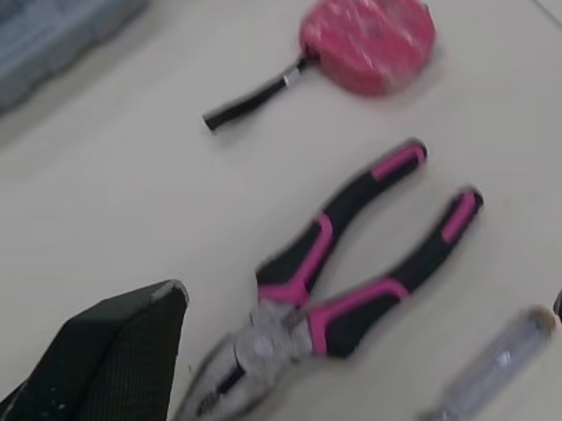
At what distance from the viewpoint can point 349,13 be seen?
0.848 ft

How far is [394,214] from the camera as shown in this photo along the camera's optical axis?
0.749 feet

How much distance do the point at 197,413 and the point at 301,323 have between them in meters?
0.049

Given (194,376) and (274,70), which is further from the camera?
(274,70)

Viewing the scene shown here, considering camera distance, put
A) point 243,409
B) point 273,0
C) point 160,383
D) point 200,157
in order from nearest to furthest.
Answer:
point 160,383
point 243,409
point 200,157
point 273,0

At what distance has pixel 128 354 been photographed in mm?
75

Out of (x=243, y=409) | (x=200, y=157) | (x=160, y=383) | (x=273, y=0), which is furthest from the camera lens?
(x=273, y=0)

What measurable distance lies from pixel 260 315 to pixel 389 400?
0.058 meters

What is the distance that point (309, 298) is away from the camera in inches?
8.39

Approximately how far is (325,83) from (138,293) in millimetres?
183

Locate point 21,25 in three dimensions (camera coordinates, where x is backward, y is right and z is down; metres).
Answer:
(-0.245, -0.106, -0.075)

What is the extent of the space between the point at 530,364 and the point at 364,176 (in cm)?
10.2

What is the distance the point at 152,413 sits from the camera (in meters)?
0.083

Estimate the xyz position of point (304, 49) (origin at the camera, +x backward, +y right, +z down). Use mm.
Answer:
(-259, 11, -73)

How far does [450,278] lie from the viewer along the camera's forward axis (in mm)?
218

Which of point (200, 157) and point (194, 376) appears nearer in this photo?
point (194, 376)

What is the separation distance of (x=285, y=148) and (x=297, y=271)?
0.056 m

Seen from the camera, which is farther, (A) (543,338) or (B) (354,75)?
(B) (354,75)

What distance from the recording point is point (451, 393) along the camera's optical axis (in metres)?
0.199

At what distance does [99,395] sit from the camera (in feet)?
0.215

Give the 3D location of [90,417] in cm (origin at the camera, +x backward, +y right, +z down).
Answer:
(-6.4, -2.2, 2.4)

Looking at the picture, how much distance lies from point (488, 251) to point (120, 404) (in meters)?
0.186

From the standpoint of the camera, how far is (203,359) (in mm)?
202
